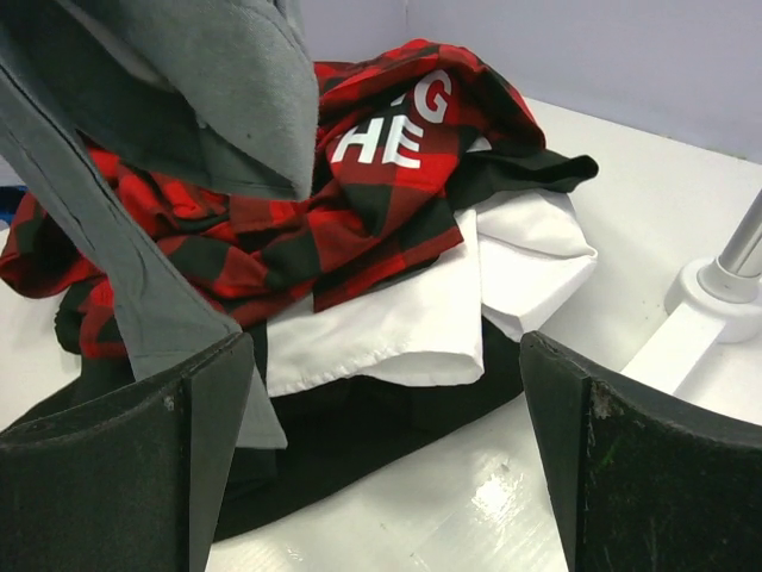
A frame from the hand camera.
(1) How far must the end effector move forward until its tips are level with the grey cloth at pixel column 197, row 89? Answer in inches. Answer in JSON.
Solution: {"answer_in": 1.4}
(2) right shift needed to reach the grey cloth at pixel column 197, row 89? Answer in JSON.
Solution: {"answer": false}
